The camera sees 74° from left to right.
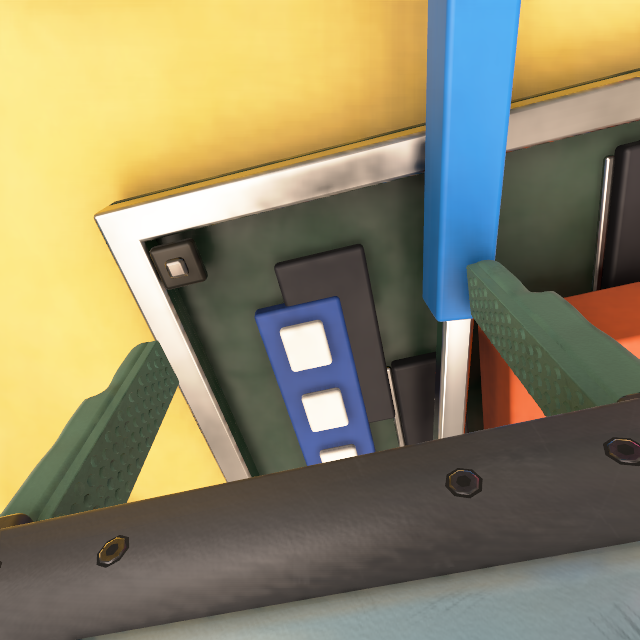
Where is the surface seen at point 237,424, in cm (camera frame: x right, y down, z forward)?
(-4.5, 5.7, 23.3)

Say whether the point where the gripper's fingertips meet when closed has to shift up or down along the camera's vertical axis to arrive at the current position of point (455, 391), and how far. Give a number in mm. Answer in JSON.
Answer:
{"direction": "down", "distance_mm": 27}

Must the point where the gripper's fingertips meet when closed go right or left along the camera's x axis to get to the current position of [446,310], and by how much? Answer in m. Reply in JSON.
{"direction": "right", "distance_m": 0.048}

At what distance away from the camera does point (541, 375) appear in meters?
0.10

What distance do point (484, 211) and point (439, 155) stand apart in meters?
0.02

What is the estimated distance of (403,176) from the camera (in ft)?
0.52

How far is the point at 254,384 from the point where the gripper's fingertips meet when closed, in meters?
0.08

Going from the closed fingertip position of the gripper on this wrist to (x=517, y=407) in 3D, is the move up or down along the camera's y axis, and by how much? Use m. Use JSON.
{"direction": "down", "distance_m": 0.030}

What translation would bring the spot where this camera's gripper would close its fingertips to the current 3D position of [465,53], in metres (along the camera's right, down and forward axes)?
(0.042, -0.076, -0.036)

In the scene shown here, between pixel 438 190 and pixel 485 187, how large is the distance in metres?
0.01

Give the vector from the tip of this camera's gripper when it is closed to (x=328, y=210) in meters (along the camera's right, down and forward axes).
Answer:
(0.006, -0.048, 0.025)

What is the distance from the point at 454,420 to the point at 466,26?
142 mm

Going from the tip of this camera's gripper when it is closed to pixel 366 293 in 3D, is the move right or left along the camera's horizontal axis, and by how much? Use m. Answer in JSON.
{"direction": "right", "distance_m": 0.023}

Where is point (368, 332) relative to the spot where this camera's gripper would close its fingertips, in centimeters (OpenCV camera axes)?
(2.5, 0.3, 4.8)

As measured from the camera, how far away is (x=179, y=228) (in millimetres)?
165

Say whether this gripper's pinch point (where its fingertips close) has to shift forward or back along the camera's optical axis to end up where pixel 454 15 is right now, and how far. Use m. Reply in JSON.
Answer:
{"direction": "back", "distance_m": 0.040}

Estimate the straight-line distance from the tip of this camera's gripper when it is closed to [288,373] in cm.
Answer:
6.2

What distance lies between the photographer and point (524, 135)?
6.03 inches

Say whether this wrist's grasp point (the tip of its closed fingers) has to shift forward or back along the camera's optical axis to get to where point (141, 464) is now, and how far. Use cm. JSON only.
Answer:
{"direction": "back", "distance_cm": 2.9}

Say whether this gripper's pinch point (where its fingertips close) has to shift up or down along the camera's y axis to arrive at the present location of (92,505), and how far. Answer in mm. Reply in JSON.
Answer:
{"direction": "down", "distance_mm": 42}
